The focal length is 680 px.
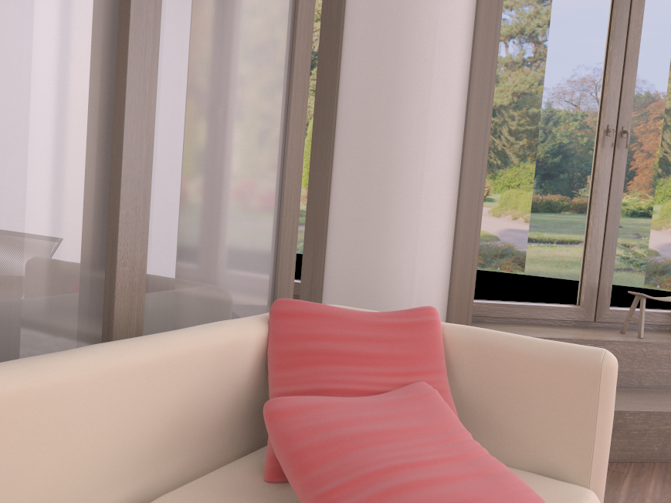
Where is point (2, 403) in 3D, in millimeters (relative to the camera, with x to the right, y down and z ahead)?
(-533, 244, 1088)

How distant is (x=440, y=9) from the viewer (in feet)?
10.4

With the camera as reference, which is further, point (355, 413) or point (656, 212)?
point (656, 212)

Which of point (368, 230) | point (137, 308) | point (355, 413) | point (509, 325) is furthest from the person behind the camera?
point (509, 325)

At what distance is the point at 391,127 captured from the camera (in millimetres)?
3286

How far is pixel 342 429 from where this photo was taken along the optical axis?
141 centimetres

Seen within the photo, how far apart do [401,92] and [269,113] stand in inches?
51.6

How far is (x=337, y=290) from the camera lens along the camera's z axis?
3.45 m

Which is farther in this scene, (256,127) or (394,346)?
(256,127)

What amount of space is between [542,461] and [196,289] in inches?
40.1

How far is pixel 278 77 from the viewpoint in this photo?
6.96 feet

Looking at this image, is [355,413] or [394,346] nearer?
[355,413]

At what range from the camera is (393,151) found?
10.8 feet

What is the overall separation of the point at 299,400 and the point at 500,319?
2.48 metres

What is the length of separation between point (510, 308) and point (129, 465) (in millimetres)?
2749

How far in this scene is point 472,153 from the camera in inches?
127

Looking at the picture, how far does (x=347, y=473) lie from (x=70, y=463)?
0.51 metres

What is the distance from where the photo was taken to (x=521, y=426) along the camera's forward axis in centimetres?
177

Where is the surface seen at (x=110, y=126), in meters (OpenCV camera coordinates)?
(-0.53, -0.30, 1.62)

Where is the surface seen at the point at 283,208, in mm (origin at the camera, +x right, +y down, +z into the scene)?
(-167, -138, 2204)

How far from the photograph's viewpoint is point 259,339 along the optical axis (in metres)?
1.72

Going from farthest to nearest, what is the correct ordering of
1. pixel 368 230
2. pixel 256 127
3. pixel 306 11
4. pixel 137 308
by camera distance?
pixel 368 230 → pixel 306 11 → pixel 256 127 → pixel 137 308

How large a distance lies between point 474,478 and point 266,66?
1.32 metres
